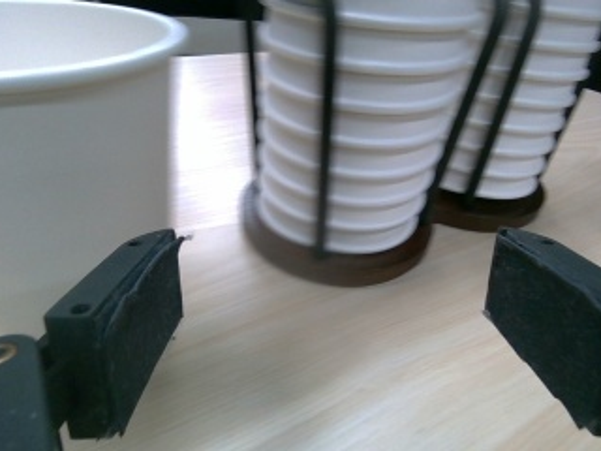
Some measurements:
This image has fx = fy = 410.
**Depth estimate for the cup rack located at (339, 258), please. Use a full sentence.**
The cup rack located at (339, 258) is at a depth of 7.6 inches.

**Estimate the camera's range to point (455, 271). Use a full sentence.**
The camera sees point (455, 271) at a depth of 8.4 inches.

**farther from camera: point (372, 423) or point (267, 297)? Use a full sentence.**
Of the pair point (372, 423) and point (267, 297), the one farther out is point (267, 297).

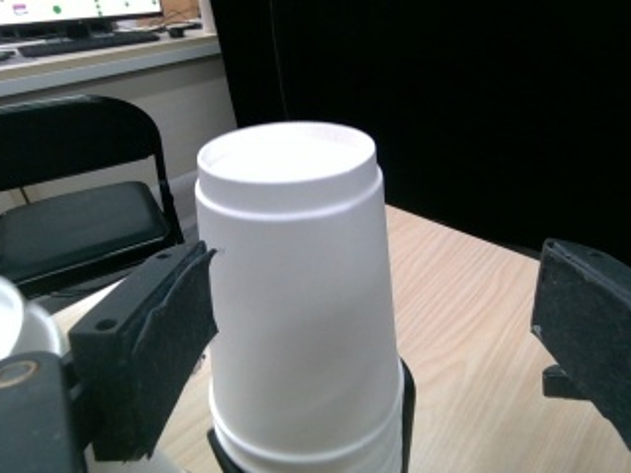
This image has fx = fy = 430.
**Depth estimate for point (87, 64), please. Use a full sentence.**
Point (87, 64) is at a depth of 53.8 inches.

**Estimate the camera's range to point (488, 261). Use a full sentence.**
The camera sees point (488, 261) at a depth of 19.5 inches.

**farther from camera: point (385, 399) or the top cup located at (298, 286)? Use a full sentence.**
Of the pair point (385, 399) and the top cup located at (298, 286), the one farther out is point (385, 399).

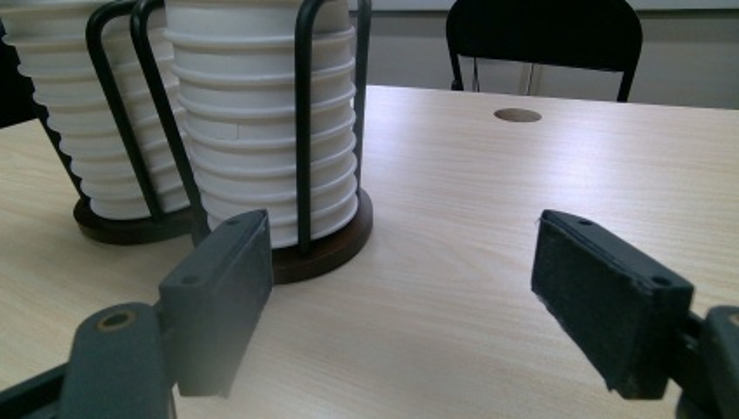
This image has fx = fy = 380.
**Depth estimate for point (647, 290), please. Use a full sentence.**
Point (647, 290) is at a depth of 2.4 inches.

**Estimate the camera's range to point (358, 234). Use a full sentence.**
The camera sees point (358, 234) at a depth of 8.4 inches.

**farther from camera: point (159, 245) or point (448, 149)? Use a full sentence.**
Of the pair point (159, 245) and point (448, 149), the one farther out is point (448, 149).

